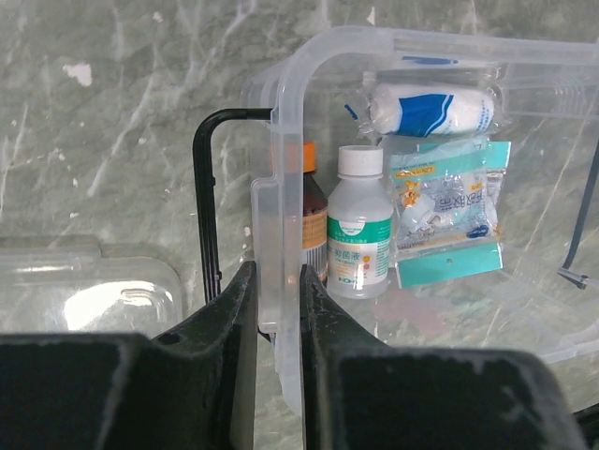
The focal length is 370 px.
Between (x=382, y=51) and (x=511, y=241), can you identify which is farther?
(x=511, y=241)

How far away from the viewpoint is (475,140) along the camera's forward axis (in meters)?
0.261

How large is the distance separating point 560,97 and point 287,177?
0.278 meters

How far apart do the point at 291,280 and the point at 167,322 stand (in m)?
0.153

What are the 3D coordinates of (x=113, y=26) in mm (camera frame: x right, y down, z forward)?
(-102, -110, 199)

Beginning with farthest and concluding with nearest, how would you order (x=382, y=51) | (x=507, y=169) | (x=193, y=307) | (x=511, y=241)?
1. (x=511, y=241)
2. (x=507, y=169)
3. (x=193, y=307)
4. (x=382, y=51)

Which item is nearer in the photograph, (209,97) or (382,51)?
(382,51)

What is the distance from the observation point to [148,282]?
25.0 cm

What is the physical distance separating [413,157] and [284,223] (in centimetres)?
14.3

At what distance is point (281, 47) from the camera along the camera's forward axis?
22.8 centimetres

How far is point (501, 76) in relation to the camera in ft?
0.873

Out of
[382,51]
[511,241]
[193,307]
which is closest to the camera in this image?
[382,51]

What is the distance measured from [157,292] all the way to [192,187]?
0.078 meters

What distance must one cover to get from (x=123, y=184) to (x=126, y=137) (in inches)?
1.13

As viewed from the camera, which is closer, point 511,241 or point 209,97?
point 209,97

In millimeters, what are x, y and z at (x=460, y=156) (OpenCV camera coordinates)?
(115, -51, 259)

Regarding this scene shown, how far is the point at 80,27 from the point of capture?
0.640 ft

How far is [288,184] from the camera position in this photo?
14.5 cm

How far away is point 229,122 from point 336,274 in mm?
121

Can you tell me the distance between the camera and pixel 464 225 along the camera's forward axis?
0.274 meters

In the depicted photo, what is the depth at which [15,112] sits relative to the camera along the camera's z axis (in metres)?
0.199

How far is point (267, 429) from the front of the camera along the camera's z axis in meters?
0.324

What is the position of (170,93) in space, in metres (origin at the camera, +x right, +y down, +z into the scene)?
(-0.076, -0.080, 0.218)
